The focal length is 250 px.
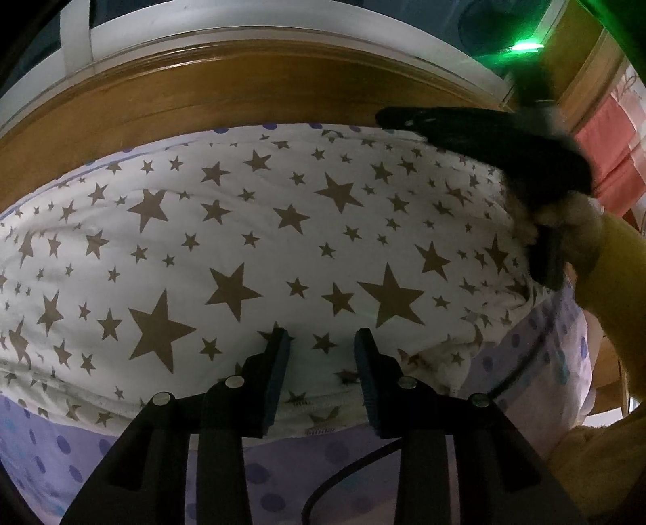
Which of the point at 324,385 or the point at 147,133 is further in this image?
the point at 147,133

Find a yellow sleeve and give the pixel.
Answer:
(617, 282)

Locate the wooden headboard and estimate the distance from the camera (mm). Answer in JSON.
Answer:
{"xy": [226, 93], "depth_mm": 159}

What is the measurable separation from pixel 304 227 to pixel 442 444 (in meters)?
0.134

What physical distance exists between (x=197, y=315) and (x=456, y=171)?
27.9cm

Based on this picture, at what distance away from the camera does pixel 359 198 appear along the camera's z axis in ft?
0.572

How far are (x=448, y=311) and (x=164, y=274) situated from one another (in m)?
0.177

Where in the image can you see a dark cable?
[340,474]

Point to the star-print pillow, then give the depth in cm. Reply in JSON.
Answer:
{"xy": [258, 250], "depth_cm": 13.9}

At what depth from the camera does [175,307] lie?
0.115m

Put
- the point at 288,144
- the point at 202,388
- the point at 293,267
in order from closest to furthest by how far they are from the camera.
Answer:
the point at 202,388 → the point at 293,267 → the point at 288,144

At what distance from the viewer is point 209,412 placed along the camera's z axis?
0.062 metres

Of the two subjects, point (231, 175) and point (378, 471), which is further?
point (231, 175)

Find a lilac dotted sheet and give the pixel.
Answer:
[65, 448]

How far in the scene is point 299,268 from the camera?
0.140m

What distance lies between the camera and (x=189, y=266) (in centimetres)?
12.5

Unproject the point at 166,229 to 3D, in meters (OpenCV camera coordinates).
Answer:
(-0.094, -0.026, 0.130)

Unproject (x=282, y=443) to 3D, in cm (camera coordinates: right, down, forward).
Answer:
(-1.9, 8.7, 10.4)

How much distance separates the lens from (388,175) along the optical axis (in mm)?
195

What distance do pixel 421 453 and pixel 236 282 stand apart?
0.116 metres

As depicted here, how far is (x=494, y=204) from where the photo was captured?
22.1 centimetres

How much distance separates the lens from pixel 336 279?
0.468 feet
